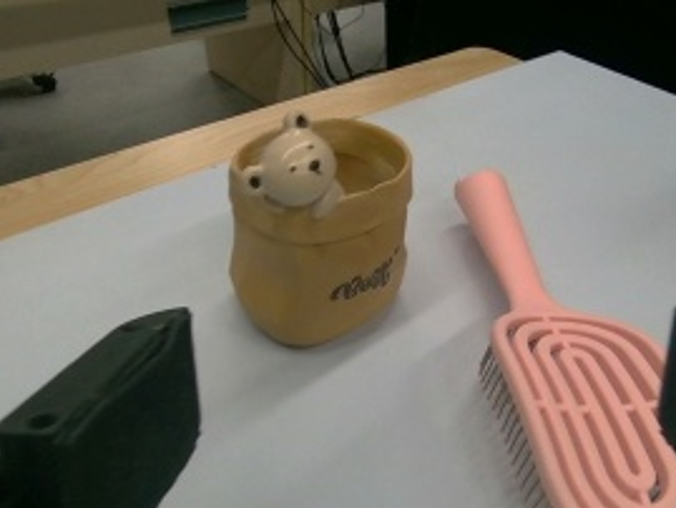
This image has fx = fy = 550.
the bear-faced cup @ (320, 230) overall length = 10 centimeters
width of the bear-faced cup @ (320, 230) = 7 centimeters
the pink brush @ (594, 428)–the bear-faced cup @ (320, 230) distance = 12 centimeters
the pink brush @ (594, 428) distance to camera = 19 centimeters
